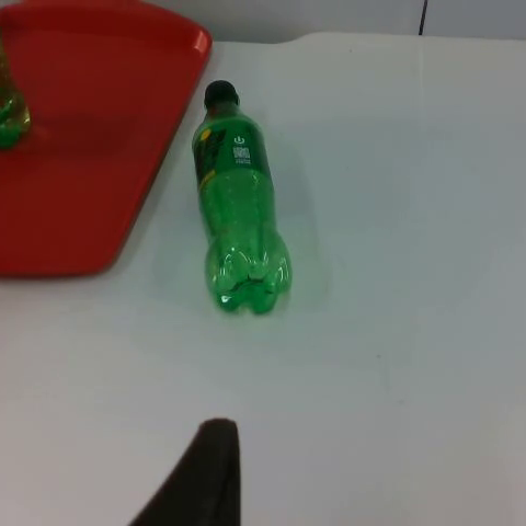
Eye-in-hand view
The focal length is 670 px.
1. With the gripper fingers opening to 3 centimeters, is the bottle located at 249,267 narrow enough to fit between them?
No
2. In the wrist camera image, does the tray located at 107,71 need to be moved right or left to be at the bottle?
Right
3. Image-space vertical direction of the bottle relative to the tray located at 107,71: up or down?
Down
